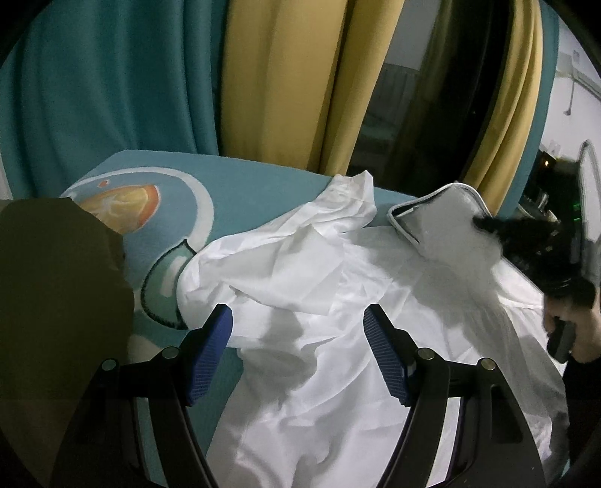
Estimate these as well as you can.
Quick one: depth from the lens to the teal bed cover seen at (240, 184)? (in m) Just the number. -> 0.302
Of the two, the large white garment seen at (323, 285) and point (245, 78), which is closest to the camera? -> large white garment seen at (323, 285)
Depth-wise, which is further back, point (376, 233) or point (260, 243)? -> point (376, 233)
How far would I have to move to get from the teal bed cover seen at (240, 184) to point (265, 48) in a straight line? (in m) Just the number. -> 0.230
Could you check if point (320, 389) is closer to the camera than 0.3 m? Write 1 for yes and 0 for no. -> 1
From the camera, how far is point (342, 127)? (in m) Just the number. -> 0.347
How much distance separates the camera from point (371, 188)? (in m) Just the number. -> 0.346
